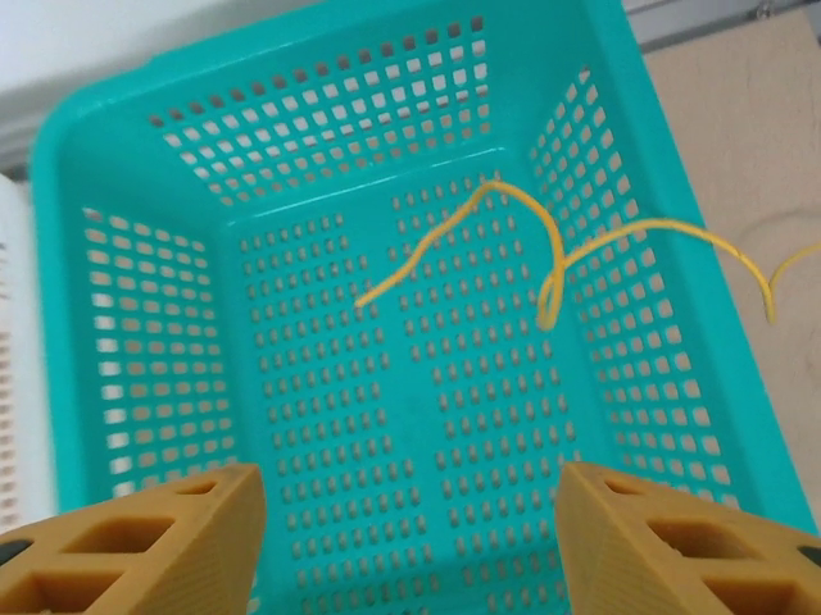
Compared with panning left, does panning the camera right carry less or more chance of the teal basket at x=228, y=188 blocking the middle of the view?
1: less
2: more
1

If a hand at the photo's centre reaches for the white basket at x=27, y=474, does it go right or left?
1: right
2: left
2

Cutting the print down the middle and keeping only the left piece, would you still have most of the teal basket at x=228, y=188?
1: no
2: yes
2

